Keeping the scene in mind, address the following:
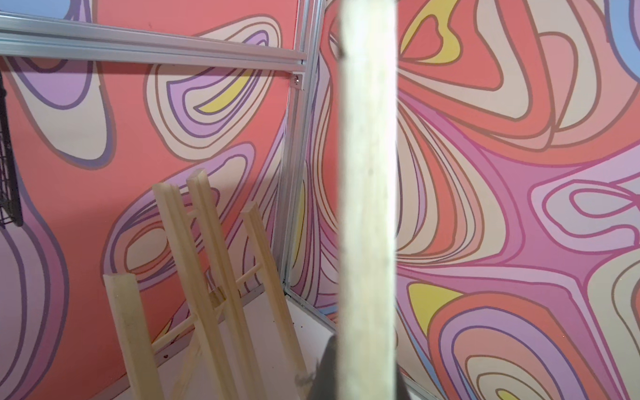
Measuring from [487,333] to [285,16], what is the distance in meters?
0.583

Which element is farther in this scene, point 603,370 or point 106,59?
point 603,370

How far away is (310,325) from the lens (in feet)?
2.108

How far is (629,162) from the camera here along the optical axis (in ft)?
1.047

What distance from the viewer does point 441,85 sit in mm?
431

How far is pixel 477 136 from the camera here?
0.416 m

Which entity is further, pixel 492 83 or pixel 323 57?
pixel 323 57

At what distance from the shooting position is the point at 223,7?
444 mm

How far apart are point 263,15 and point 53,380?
55.1 centimetres

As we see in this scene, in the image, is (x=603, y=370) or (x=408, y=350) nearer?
(x=603, y=370)

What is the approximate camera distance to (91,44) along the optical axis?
33.1cm

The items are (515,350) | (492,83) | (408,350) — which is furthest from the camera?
(408,350)

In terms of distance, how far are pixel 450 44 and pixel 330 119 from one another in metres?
0.246

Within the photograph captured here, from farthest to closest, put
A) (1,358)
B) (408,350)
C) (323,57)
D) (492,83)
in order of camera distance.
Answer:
(408,350), (323,57), (1,358), (492,83)

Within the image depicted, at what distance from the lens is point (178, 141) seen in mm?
476

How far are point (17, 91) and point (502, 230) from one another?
575 mm

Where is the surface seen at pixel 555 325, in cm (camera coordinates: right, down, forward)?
(32.8, 16.3, 41.8)

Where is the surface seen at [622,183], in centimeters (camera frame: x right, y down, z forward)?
(35.1, -1.8, 32.8)

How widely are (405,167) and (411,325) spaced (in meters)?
0.276

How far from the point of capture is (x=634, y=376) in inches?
14.71

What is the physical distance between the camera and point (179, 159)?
48.8cm

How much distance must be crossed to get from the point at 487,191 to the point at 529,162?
0.218ft

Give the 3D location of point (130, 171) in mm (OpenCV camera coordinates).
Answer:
(-243, -36, 443)
